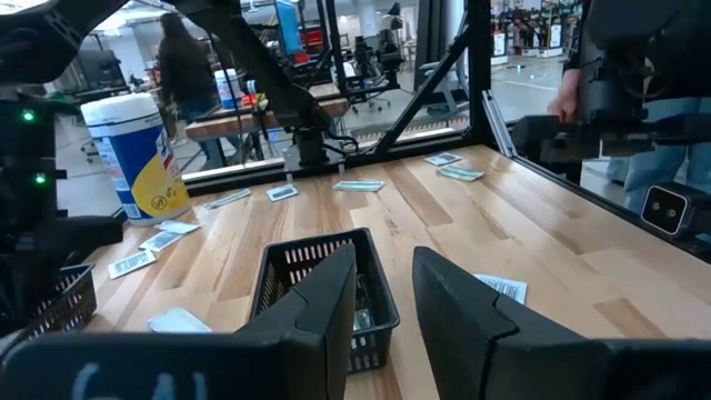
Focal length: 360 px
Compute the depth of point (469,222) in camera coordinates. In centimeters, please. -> It's about 47.6 cm away.
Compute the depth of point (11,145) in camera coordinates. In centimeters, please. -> It's about 30.4 cm away.
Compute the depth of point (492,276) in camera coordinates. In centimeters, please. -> It's about 37.0 cm away.
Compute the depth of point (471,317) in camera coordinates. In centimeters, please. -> It's about 6.4 cm away.
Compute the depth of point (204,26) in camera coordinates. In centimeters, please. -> It's about 52.4 cm away.
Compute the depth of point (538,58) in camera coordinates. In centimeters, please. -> It's about 374.4 cm away.
